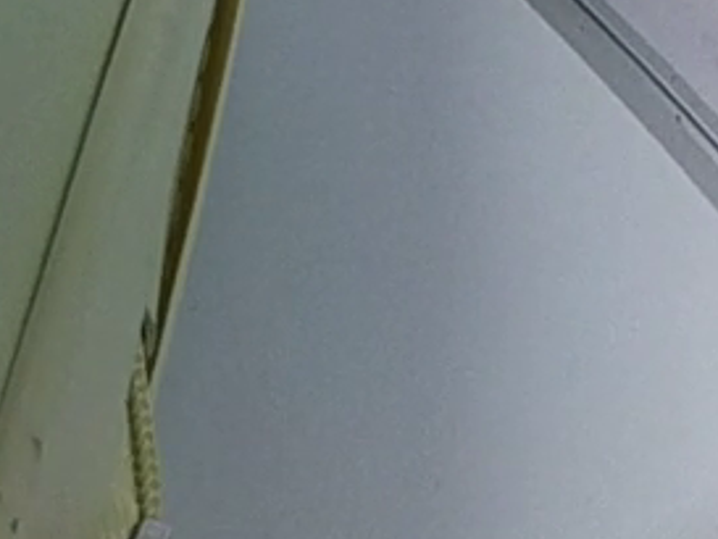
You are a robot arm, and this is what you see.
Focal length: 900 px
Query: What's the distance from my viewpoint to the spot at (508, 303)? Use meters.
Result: 0.249 meters
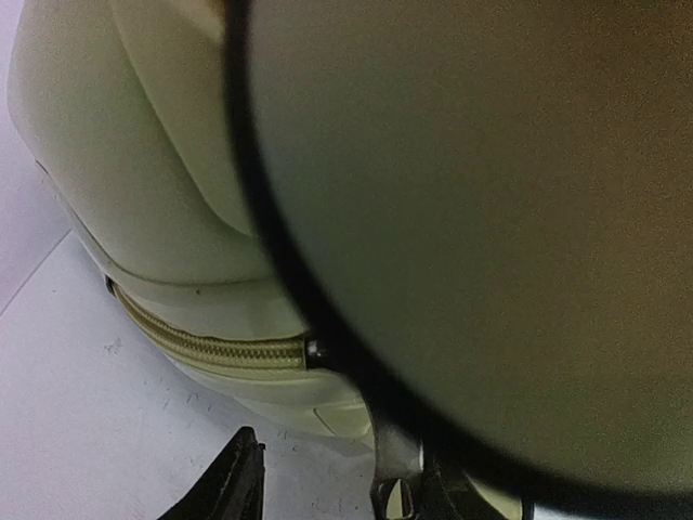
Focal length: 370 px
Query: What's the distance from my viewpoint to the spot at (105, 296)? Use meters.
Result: 0.307 meters
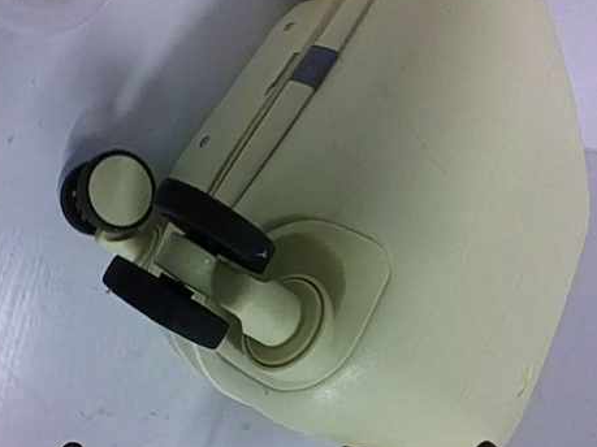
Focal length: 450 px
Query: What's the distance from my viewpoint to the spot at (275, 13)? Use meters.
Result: 0.388 meters
